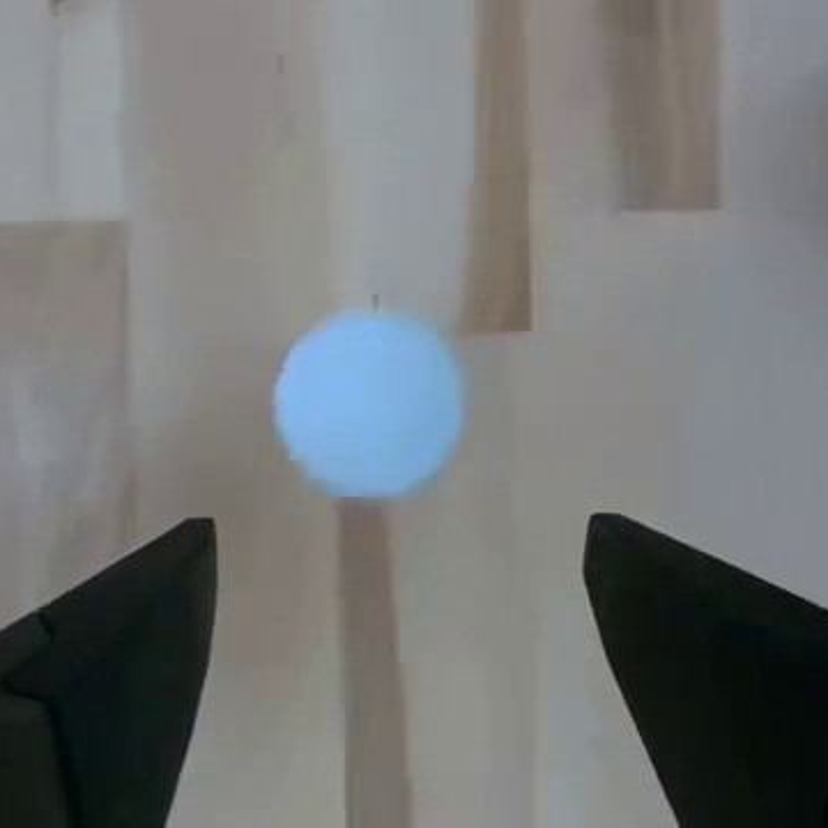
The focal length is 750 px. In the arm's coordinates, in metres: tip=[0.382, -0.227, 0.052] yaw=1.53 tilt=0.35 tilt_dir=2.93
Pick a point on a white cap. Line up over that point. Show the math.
White cap: pixel (371, 401)
Spot straight below the gripper: (365, 509)
Offset right in the image ≈ -0.005 m
Offset up in the image ≈ 0.022 m
Image right, in the arm's axes = (cos(yaw), sin(yaw)) = (cos(1.53), sin(1.53)) = (0.041, 0.999)
Image up, in the arm's axes = (-sin(yaw), cos(yaw)) = (-0.999, 0.041)
Move = offset right × image right + offset up × image up = -0.005 × (0.041, 0.999) + 0.022 × (-0.999, 0.041) = (-0.022, -0.004) m
New position = tip + move = (0.382, -0.227) + (-0.022, -0.004) = (0.360, -0.231) m
Length of the move = √((-0.022)² + (-0.004)²) = 0.022 m
Lined up to begin with (within 0.02 m)? 0.022 ≥ 0.02, so no
